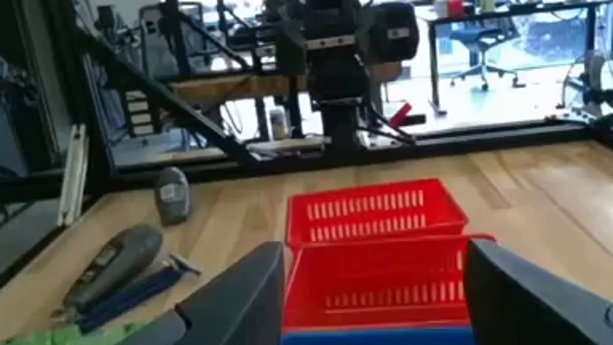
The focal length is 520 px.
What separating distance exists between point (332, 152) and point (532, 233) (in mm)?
334

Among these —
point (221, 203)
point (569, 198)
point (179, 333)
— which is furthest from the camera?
point (221, 203)

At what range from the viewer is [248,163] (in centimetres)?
76.8

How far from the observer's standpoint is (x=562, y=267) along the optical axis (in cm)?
43.3

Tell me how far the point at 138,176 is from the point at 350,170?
31.8 cm

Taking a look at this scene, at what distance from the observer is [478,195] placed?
23.59 inches

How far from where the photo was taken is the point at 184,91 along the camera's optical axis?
1815 mm

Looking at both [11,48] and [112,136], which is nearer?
[112,136]

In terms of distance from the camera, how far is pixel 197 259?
542mm

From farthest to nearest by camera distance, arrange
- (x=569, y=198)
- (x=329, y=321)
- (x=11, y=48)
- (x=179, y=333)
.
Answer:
(x=11, y=48)
(x=569, y=198)
(x=329, y=321)
(x=179, y=333)

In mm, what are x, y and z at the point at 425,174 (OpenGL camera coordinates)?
(159, -3, -684)

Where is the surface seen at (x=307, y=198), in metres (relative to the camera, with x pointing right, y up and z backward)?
(0.002, -0.026, -0.520)

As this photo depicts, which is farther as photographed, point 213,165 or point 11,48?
point 11,48

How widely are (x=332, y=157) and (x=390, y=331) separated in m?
0.476

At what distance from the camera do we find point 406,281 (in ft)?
1.334

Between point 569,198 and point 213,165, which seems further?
point 213,165

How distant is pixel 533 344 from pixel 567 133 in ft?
2.476

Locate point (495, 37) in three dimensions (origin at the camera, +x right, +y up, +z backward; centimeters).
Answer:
(136.1, 96.9, -366.4)

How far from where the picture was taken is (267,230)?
584mm

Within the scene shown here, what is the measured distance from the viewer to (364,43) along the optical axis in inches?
22.64

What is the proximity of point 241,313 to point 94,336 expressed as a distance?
0.370 meters

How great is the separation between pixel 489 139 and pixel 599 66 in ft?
9.941

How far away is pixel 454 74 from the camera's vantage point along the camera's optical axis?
3779 mm
